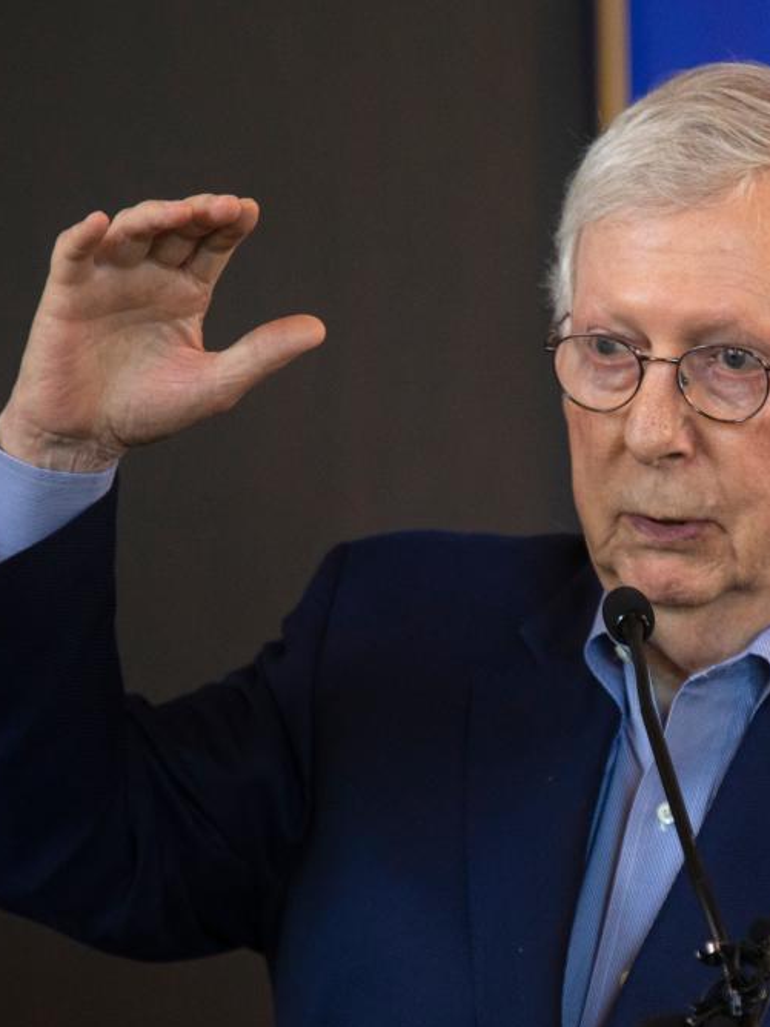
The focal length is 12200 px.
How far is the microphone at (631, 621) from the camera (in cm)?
590.0
